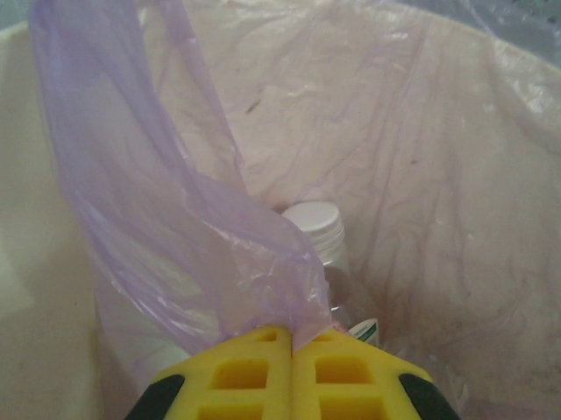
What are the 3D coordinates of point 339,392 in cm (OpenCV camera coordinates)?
(0.9, 3.1, 5.8)

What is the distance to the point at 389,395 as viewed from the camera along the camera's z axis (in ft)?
0.186

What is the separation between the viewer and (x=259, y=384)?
7.2 cm

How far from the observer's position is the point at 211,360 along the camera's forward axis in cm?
6.9

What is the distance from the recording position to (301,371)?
0.212 ft

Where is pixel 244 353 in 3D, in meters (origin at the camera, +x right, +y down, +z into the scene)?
(-0.008, 0.030, 0.072)

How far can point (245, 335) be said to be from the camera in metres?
0.080

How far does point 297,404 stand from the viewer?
55 millimetres

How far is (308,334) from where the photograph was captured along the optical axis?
79 mm

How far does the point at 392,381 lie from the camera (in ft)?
0.197

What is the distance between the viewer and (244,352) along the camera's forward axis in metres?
0.072

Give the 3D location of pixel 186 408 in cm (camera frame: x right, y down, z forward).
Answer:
(-1.6, 3.2, 5.4)
